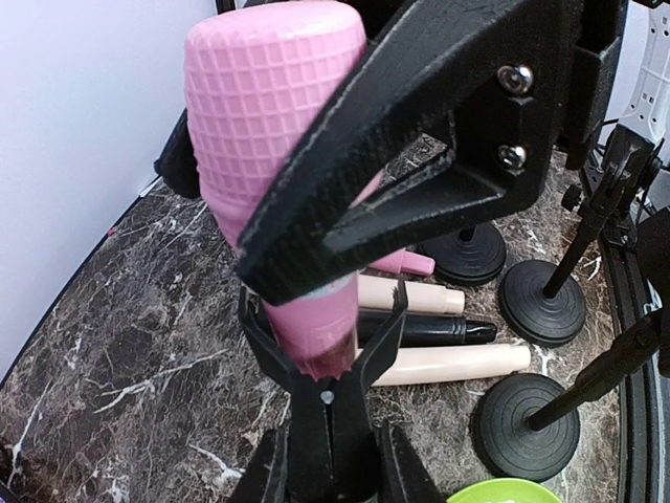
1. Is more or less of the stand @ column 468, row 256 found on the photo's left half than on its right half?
Less.
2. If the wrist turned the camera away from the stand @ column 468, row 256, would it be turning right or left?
Left.
